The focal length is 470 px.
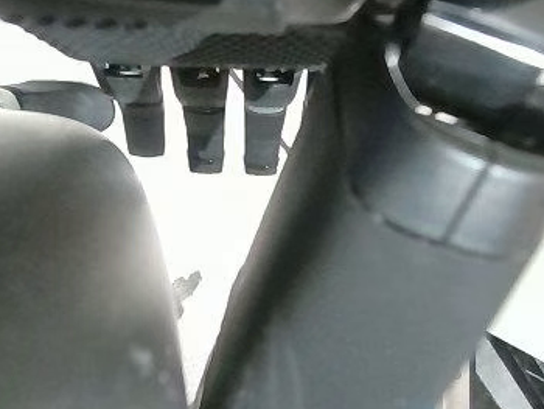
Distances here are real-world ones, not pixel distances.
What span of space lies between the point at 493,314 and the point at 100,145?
0.277 ft

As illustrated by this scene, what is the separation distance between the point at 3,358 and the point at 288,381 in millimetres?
39

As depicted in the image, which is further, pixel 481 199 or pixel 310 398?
pixel 310 398

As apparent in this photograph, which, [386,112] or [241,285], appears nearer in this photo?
[386,112]

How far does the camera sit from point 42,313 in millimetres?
68

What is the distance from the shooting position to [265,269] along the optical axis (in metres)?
0.071

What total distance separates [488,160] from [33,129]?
0.085 meters

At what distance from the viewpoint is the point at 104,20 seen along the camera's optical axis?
59 millimetres

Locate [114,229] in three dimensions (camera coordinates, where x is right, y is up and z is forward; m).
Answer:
(-0.029, -0.005, 0.088)

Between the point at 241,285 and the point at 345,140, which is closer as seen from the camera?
the point at 345,140

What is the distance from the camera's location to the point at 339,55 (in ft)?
0.200

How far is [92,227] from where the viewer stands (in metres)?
0.084

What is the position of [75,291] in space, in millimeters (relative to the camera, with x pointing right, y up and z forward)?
(-31, -14, 74)

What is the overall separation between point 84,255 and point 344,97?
1.98 inches

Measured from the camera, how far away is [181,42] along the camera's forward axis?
0.228ft

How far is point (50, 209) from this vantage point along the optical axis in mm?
81

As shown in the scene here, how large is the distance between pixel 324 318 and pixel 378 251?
14 mm

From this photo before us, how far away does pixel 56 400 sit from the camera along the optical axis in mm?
63

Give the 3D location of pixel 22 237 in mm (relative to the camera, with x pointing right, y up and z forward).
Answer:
(-39, -5, 74)

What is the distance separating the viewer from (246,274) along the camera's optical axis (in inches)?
3.04
